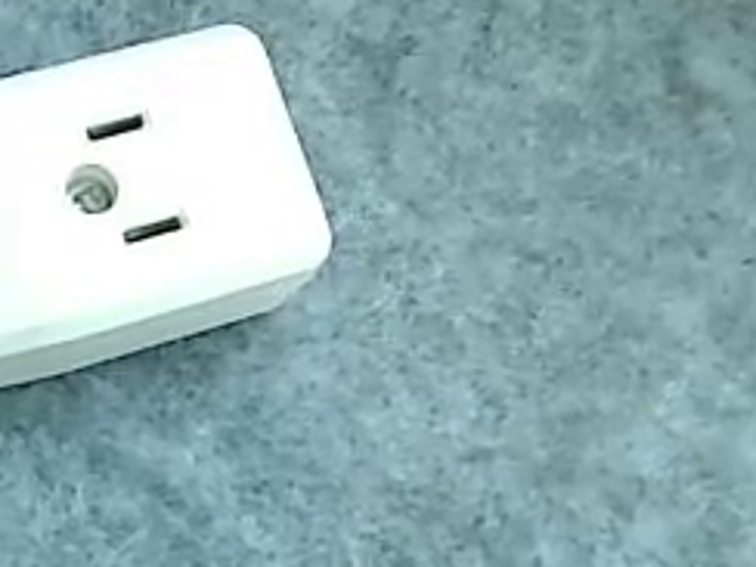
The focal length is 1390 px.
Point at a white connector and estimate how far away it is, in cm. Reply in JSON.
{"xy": [60, 218], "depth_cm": 15.0}
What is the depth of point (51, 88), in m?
0.153
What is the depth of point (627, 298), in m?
0.184
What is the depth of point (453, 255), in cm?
18.0
